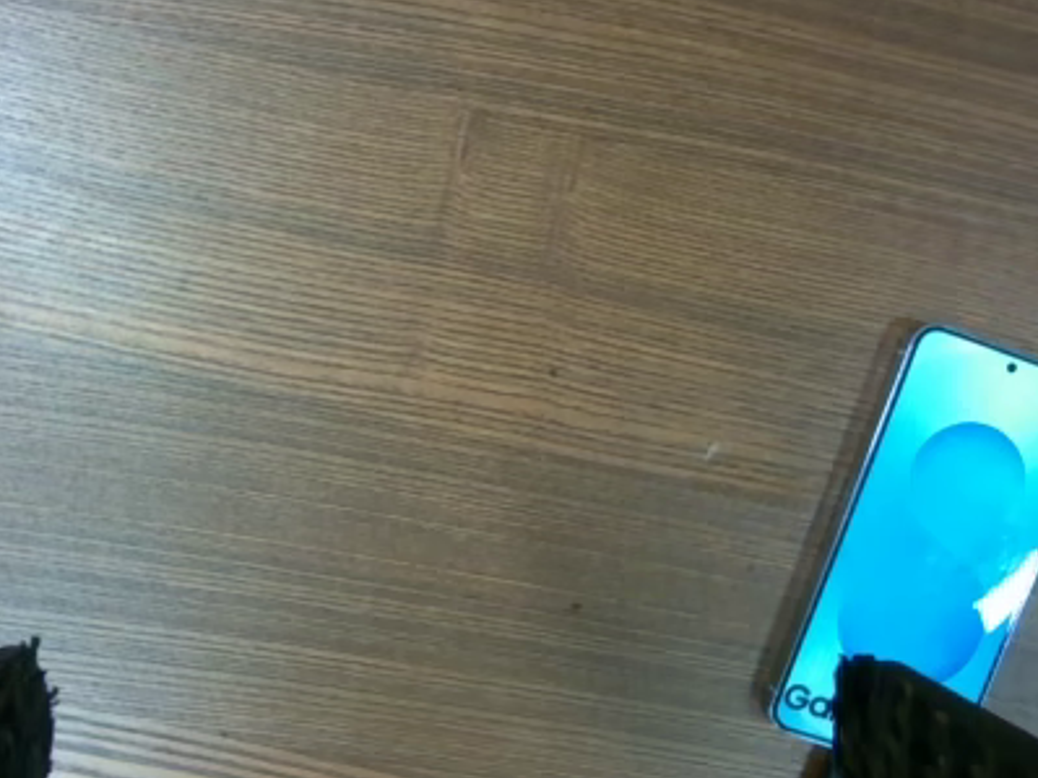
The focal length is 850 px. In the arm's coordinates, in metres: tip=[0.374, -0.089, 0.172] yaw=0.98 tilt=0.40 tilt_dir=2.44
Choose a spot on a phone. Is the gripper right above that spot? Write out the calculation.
Phone: pixel (992, 415)
Where the gripper would land: (430, 471)
Error right in the image ~ 0.186 m
Error up in the image ~ 0.020 m
Image right, in the arm's axes = (cos(yaw), sin(yaw)) = (cos(0.98), sin(0.98)) = (0.557, 0.830)
Image up, in the arm's axes = (-sin(yaw), cos(yaw)) = (-0.830, 0.557)
Move = error right * image right + error up * image up = 0.186 * (0.557, 0.830) + 0.020 * (-0.830, 0.557) = (0.087, 0.166) m
New position = tip + move = (0.374, -0.089) + (0.087, 0.166) = (0.461, 0.077) m
Distance to move = sqrt(0.087**2 + 0.166**2) = 0.187 m
Lined up (within 0.02 m)? 0.187 >= 0.02, so no
